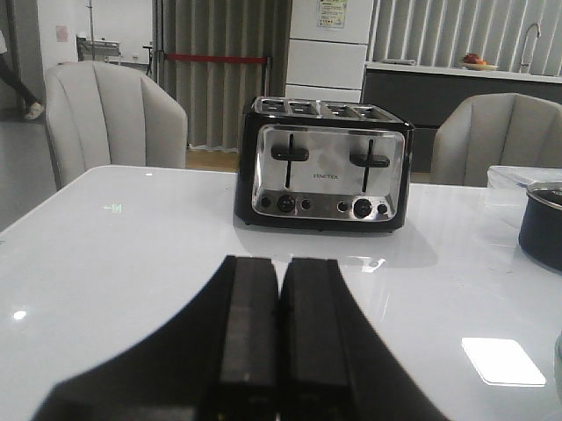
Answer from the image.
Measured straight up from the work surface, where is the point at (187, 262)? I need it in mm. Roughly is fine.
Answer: 0 millimeters
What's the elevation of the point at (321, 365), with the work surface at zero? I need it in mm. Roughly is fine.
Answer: 214 millimeters
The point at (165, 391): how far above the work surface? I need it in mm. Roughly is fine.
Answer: 217 millimeters
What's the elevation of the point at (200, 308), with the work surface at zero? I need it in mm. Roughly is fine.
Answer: 212 millimeters
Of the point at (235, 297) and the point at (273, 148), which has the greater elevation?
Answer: The point at (235, 297)
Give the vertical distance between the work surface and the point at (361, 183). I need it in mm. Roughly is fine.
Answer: 84 millimeters
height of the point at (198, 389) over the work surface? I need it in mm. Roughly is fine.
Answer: 217 millimeters
